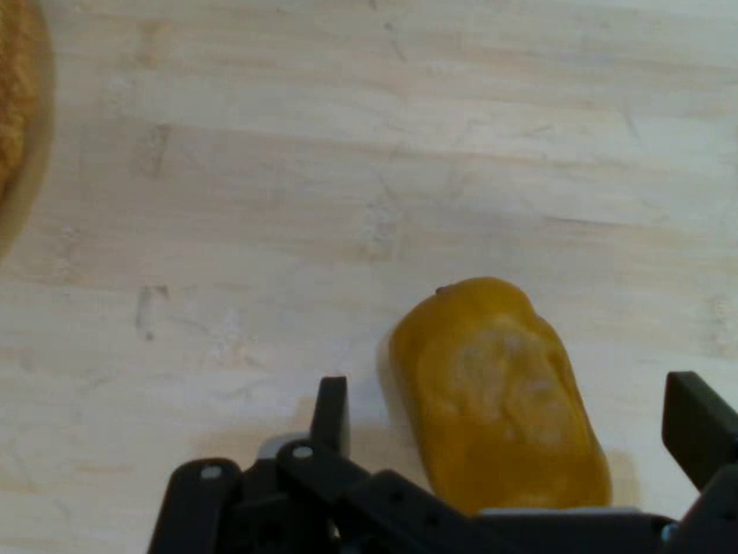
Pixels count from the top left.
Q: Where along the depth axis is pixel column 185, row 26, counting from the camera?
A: 0.303 metres
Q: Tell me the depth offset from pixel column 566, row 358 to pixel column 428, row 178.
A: 0.059 metres
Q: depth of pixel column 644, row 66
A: 0.292 metres
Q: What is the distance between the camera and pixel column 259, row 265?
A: 0.277 metres
